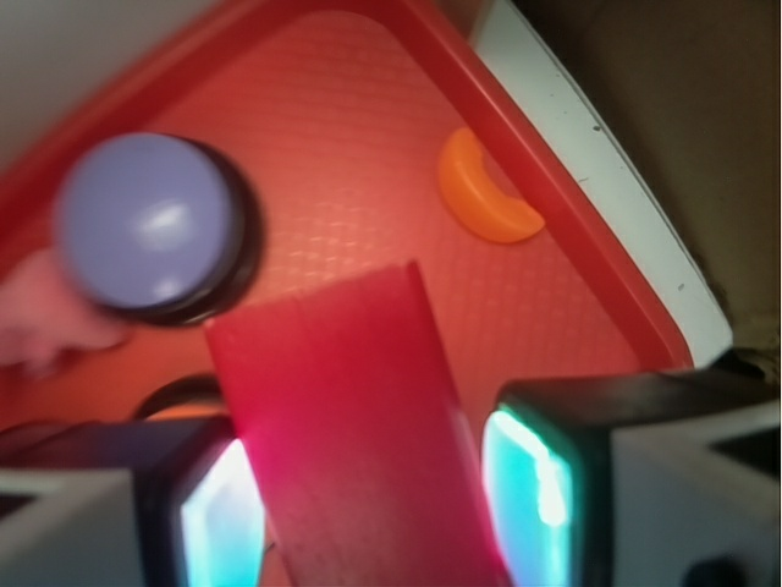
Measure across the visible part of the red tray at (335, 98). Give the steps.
Actual size ≈ 26.8 cm
Opposite edges: (95, 98), (645, 282)
Size in the image = √((645 - 95)² + (282 - 98)²) = 580 px
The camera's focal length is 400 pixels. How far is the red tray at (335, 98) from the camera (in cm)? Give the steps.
Depth = focal length × actual size / size in the image = 400 × 26.8 / 580 = 18.5 cm
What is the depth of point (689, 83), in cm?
15.3
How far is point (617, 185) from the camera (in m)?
0.197
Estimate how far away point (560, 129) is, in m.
0.197
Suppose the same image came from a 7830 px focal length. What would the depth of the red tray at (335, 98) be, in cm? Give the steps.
Depth = focal length × actual size / size in the image = 7830 × 26.8 / 580 = 361.8 cm
